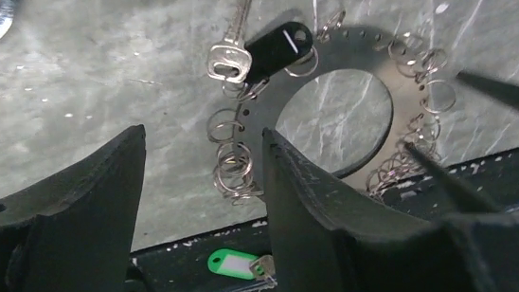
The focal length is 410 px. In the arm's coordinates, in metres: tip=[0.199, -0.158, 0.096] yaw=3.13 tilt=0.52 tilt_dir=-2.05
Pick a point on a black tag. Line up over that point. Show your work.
Black tag: at (279, 45)
Spot straight below the gripper: (169, 55)
Gap right in the picture ≈ 0.061 m
Gap up in the picture ≈ 0.005 m
Picture right, in the arm's axes = (cos(yaw), sin(yaw)) = (cos(3.13), sin(3.13)) = (-1.000, 0.012)
Picture up, in the arm's axes = (-sin(yaw), cos(yaw)) = (-0.012, -1.000)
Move = gap right * picture right + gap up * picture up = 0.061 * (-1.000, 0.012) + 0.005 * (-0.012, -1.000) = (-0.061, -0.004) m
Target = tip + move = (0.199, -0.158) + (-0.061, -0.004) = (0.138, -0.162) m
Distance to move = sqrt((-0.061)^2 + (-0.004)^2) = 0.061 m
Lined up already (within 0.02 m)? 0.061 >= 0.02, so no
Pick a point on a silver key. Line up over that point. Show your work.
Silver key: at (232, 52)
Spot straight below the gripper: (169, 55)
Gap right in the picture ≈ 0.036 m
Gap up in the picture ≈ -0.001 m
Picture right, in the arm's axes = (cos(yaw), sin(yaw)) = (cos(3.13), sin(3.13)) = (-1.000, 0.012)
Picture up, in the arm's axes = (-sin(yaw), cos(yaw)) = (-0.012, -1.000)
Move = gap right * picture right + gap up * picture up = 0.036 * (-1.000, 0.012) + (-0.001) * (-0.012, -1.000) = (-0.036, 0.001) m
Target = tip + move = (0.199, -0.158) + (-0.036, 0.001) = (0.163, -0.157) m
Distance to move = sqrt((-0.036)^2 + 0.001^2) = 0.036 m
Lined up already (within 0.02 m)? 0.036 >= 0.02, so no
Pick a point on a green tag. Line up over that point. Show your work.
Green tag: at (236, 264)
Spot straight below the gripper: (169, 55)
Gap right in the picture ≈ 0.043 m
Gap up in the picture ≈ -0.172 m
Picture right, in the arm's axes = (cos(yaw), sin(yaw)) = (cos(3.13), sin(3.13)) = (-1.000, 0.012)
Picture up, in the arm's axes = (-sin(yaw), cos(yaw)) = (-0.012, -1.000)
Move = gap right * picture right + gap up * picture up = 0.043 * (-1.000, 0.012) + (-0.172) * (-0.012, -1.000) = (-0.041, 0.173) m
Target = tip + move = (0.199, -0.158) + (-0.041, 0.173) = (0.158, 0.015) m
Distance to move = sqrt((-0.041)^2 + 0.173^2) = 0.178 m
Lined up already (within 0.02 m)? 0.178 >= 0.02, so no
